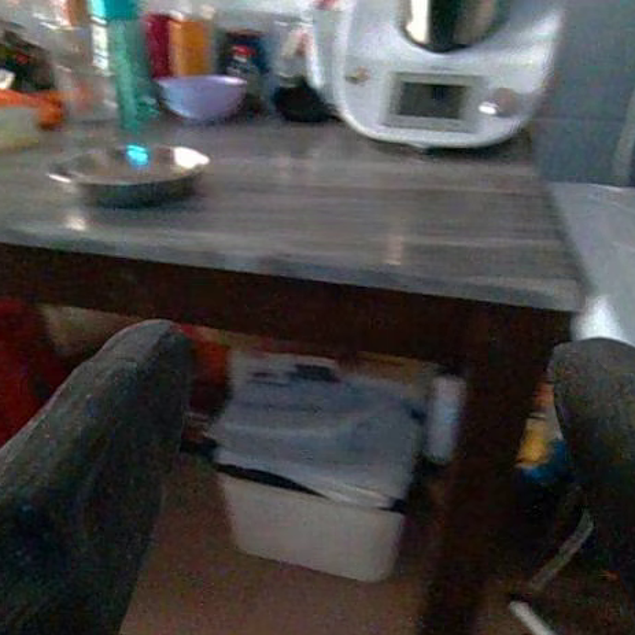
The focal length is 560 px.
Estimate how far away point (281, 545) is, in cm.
97.6
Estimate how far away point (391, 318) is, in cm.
43.0
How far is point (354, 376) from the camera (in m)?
1.049
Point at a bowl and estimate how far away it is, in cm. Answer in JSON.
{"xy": [205, 99], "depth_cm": 87.0}
